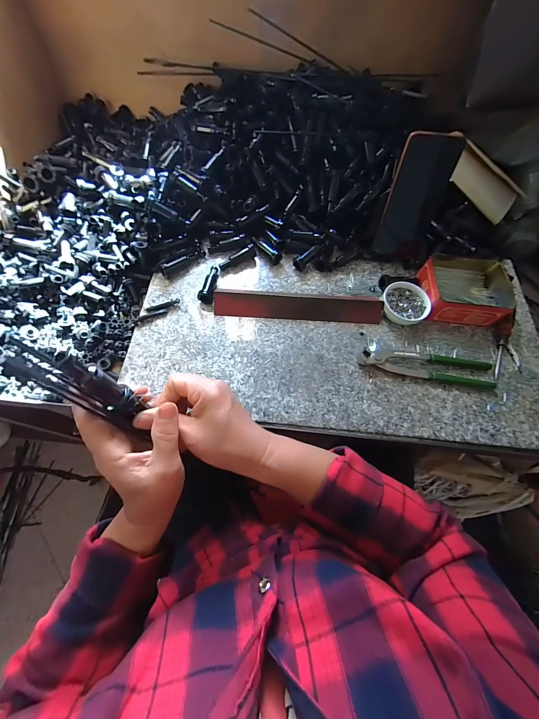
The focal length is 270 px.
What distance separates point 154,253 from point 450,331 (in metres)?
0.494

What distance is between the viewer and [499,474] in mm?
702

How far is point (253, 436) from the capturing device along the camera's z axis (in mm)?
257

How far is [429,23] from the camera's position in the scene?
0.451m

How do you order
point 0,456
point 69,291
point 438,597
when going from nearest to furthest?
point 438,597
point 69,291
point 0,456

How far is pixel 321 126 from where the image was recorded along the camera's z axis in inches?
18.26

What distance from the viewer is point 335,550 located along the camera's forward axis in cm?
32.5

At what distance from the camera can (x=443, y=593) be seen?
0.725ft

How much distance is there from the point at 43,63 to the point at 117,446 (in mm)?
714

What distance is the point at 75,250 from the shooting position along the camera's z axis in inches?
16.21

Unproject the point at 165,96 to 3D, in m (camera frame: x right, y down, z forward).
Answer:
(-0.209, -0.529, 0.550)

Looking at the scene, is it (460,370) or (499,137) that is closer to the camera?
(460,370)

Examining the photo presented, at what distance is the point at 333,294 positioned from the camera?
0.458 m

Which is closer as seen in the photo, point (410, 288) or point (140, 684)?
point (140, 684)

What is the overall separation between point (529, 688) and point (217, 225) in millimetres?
597

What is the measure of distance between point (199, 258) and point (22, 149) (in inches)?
14.33

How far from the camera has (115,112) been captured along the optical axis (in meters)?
0.569

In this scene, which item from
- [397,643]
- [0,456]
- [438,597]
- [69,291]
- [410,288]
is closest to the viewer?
[397,643]

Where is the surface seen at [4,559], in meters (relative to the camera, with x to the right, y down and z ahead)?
(-0.896, 0.674, 0.923)

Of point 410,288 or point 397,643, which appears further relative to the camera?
point 410,288

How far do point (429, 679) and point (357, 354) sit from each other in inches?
12.55

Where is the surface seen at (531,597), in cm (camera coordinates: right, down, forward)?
(87.0, 78.9, 90.7)

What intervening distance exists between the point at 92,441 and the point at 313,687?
0.228 m
